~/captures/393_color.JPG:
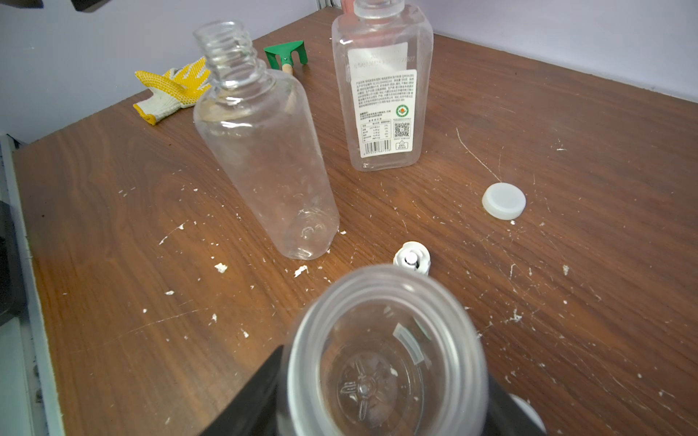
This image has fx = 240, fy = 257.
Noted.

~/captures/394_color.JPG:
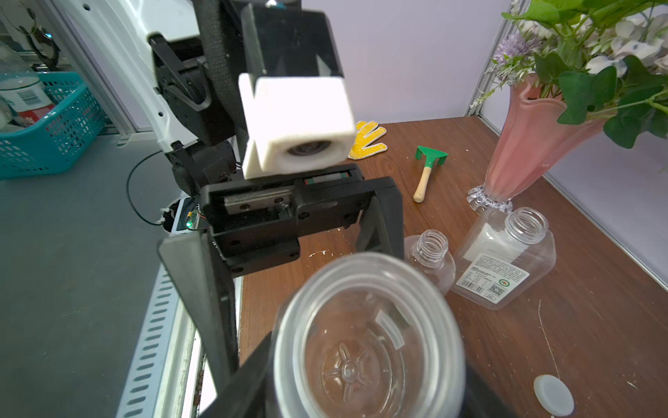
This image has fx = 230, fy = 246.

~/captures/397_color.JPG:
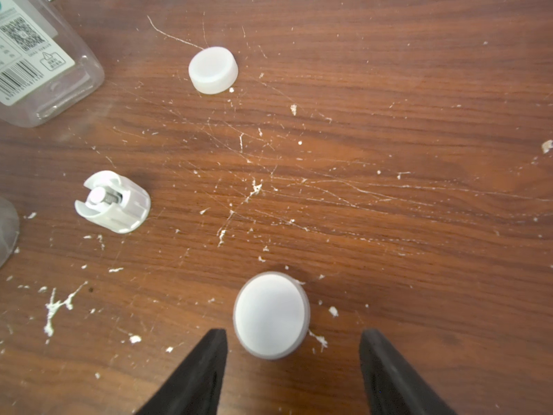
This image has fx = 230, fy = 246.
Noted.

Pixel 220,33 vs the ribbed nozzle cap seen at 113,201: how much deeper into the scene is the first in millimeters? 85 mm.
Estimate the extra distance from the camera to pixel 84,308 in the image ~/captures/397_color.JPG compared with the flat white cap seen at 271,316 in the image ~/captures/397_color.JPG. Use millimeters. 29 mm.
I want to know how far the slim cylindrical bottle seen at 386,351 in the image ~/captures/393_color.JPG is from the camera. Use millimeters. 79 mm.
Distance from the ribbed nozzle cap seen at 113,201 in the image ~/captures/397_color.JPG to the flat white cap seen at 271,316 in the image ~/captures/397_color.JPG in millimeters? 122 mm.
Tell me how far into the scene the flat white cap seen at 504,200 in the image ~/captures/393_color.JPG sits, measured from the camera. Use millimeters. 266 mm.
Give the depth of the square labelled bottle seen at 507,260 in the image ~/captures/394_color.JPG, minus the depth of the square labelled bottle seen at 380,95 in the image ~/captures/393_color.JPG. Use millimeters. 55 mm.
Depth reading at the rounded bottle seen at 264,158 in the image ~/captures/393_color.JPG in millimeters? 160 mm.
